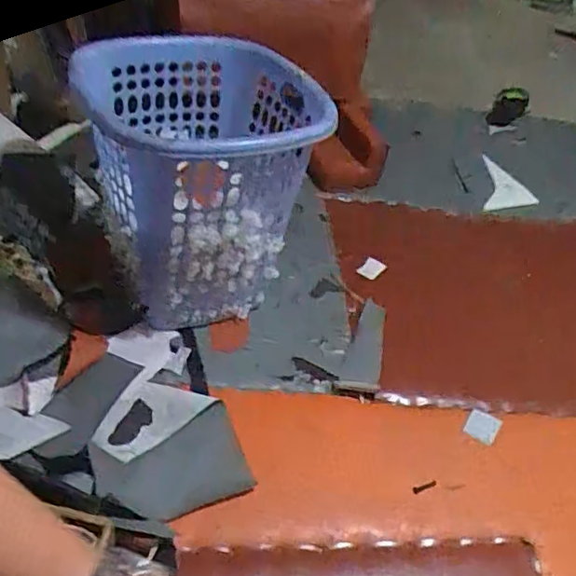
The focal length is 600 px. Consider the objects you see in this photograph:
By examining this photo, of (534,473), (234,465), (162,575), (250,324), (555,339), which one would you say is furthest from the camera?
(555,339)

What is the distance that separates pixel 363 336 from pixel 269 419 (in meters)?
0.300

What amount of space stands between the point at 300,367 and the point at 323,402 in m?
0.079

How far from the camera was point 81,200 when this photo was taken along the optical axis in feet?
3.980

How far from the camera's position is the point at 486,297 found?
58.06 inches

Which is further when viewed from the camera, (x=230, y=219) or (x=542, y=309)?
(x=542, y=309)

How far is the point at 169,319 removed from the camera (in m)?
1.068

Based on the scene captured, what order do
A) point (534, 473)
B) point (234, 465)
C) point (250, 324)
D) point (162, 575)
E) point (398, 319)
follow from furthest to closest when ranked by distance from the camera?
point (398, 319) > point (250, 324) > point (534, 473) > point (234, 465) > point (162, 575)

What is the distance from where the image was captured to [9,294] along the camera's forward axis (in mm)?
998

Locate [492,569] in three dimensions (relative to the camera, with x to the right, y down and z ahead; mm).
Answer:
(304, 419, 889)

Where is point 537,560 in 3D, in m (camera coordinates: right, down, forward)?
(0.384, 0.420, 0.920)

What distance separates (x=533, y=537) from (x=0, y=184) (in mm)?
1087

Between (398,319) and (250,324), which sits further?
(398,319)

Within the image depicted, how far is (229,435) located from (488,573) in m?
0.436

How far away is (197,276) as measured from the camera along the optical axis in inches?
39.48

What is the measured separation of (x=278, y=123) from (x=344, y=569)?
29.15 inches

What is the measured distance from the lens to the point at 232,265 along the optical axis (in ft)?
3.320

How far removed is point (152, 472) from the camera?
90.3 cm

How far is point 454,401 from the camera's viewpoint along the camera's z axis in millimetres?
1112

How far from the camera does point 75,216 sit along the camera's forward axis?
4.011ft

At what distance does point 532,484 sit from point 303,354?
0.454 meters

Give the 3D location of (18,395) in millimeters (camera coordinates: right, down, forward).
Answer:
(-417, 166, 924)

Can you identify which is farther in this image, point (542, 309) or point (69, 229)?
point (542, 309)
